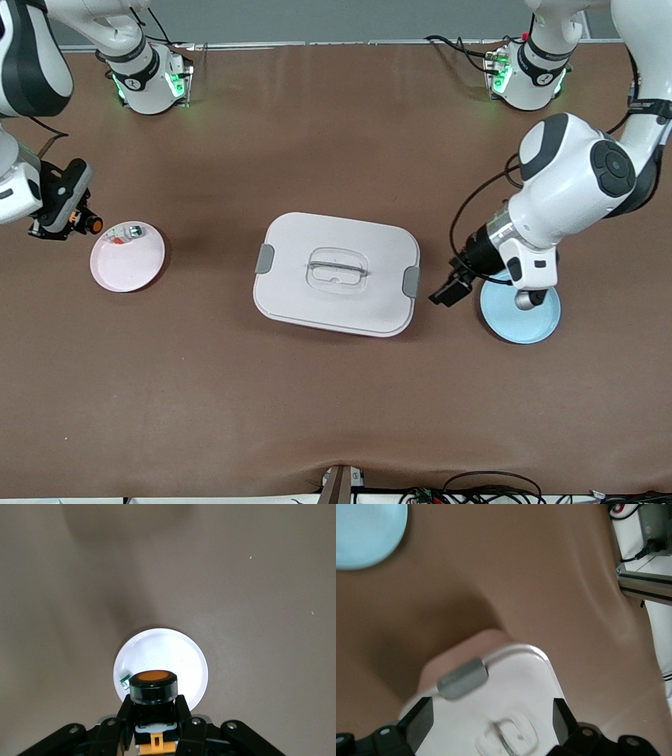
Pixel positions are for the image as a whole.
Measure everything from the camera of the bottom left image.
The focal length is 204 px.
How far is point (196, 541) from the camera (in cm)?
39.5
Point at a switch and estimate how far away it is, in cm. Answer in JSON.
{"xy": [153, 686], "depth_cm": 13.2}
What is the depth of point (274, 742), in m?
0.420
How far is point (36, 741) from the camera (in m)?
0.422
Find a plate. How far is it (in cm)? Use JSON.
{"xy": [181, 656], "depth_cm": 40.6}
